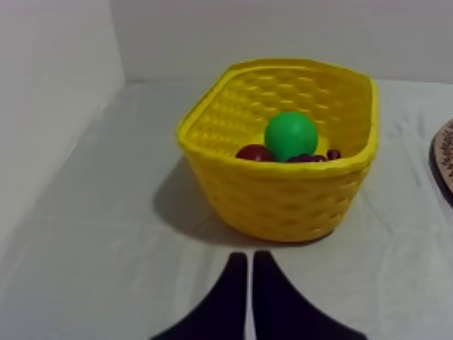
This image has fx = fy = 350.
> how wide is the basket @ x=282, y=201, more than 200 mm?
Nope
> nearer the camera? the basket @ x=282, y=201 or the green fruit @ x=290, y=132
The basket
